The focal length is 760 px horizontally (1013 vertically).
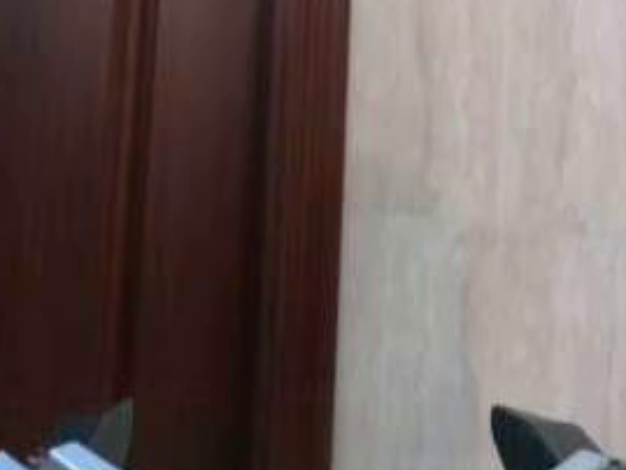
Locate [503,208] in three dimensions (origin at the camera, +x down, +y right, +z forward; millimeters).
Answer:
(-22, 191, 774)

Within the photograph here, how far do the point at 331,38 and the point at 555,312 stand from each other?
0.307 meters

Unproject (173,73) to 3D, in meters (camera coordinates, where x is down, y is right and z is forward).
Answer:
(-0.131, -0.151, 0.797)

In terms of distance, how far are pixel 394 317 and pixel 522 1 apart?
0.287 m

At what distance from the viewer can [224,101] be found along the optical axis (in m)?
0.809

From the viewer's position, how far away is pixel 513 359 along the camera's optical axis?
0.765 metres

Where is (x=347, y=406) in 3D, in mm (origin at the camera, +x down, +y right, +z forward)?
(119, 31, 721)

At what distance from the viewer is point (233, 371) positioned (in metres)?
0.798

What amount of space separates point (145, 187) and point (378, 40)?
0.266 meters

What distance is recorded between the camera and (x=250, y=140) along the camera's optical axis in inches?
31.88

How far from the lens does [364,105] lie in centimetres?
74.3

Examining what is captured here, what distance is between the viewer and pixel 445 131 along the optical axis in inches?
30.05

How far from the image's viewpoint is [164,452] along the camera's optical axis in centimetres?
77.9

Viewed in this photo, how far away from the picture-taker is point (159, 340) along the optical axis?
30.83 inches

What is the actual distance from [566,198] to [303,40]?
0.301m

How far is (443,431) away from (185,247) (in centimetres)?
29.5

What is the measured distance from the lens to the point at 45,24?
766 millimetres

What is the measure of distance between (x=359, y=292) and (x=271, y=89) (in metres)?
0.171
